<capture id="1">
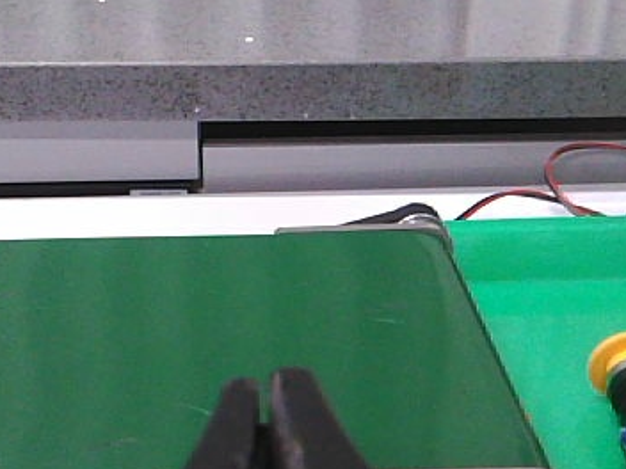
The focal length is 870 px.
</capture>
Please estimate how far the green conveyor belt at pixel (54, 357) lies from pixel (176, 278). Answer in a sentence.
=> The direct distance between the green conveyor belt at pixel (54, 357) and pixel (176, 278) works out to 6.6 cm.
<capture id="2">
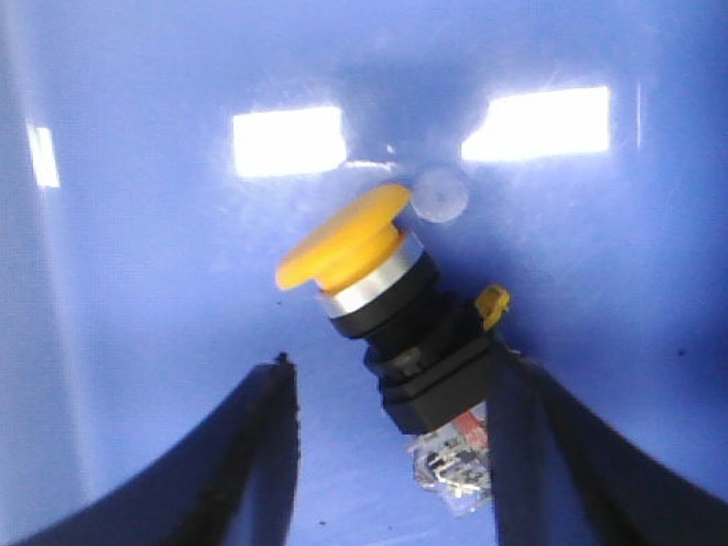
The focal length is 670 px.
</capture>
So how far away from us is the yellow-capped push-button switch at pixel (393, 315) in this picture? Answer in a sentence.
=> The image puts the yellow-capped push-button switch at pixel (393, 315) at a depth of 15.4 cm.
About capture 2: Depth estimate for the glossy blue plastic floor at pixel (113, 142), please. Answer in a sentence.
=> The estimated depth of the glossy blue plastic floor at pixel (113, 142) from the camera is 18.1 cm.
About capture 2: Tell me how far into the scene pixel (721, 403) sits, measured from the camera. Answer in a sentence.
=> Judging by eye, pixel (721, 403) is 17.3 cm from the camera.
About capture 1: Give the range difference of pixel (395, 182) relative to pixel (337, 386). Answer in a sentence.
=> Along the optical axis, pixel (395, 182) lies beyond pixel (337, 386) by 29.2 cm.
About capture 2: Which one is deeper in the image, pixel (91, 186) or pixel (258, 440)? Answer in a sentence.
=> As for pixel (258, 440) and pixel (91, 186), the farther away is pixel (91, 186).
